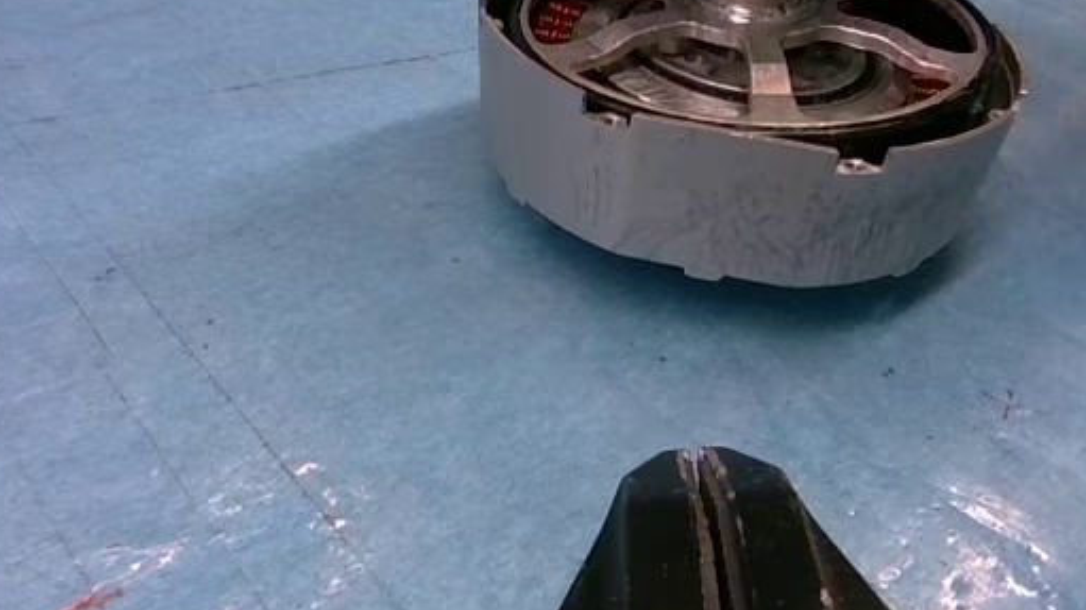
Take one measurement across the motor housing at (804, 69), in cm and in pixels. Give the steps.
True size ≈ 9.2 cm
Edge pixels: (481, 69), (1021, 69)
Size in the image = 1021 - 481 = 540 px
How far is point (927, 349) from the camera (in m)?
0.14
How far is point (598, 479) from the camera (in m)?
0.12
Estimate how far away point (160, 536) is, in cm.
10.3
